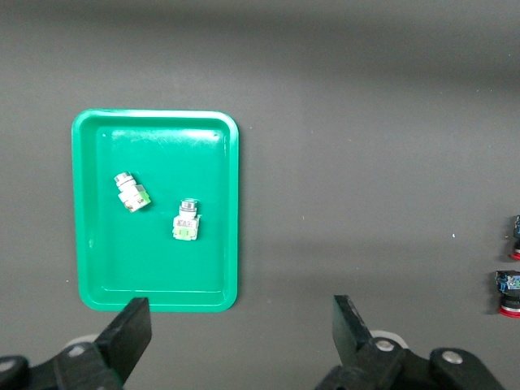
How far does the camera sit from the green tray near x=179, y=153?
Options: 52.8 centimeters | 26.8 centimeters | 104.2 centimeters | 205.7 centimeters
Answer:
52.8 centimeters
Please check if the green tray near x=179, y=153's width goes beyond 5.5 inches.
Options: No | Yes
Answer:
Yes
